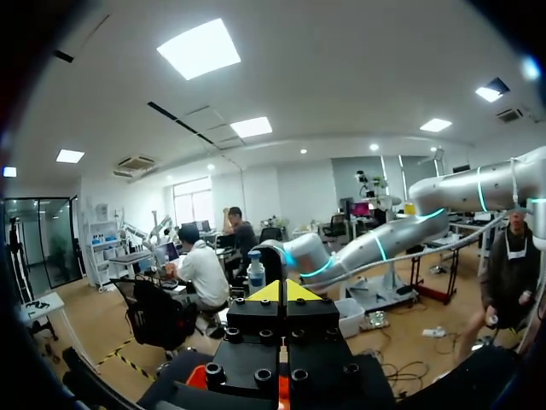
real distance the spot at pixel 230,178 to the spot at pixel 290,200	1.84 meters.
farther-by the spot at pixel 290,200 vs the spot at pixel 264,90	3.24 meters.
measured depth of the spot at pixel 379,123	2.77 meters.
